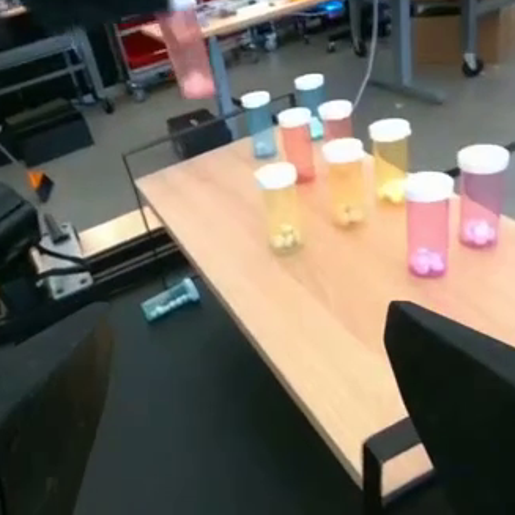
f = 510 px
[request] Which horizontal direction in the image must a gripper holding the blue bottle at pixel column 257, row 98 go to deliver it to the pink bottle at pixel column 482, row 159, right or left?
[reply] right
[request] If this image were rotated a full 360 degrees, on which side of the blue bottle at pixel column 257, row 98 would the pink bottle at pixel column 482, row 159 be, right or left?
[reply] right
[request] If this were one lens of a stereo pair, which would show the larger disparity between left and right images: the pink bottle at pixel column 482, row 159 or the blue bottle at pixel column 257, row 98?
[reply] the pink bottle
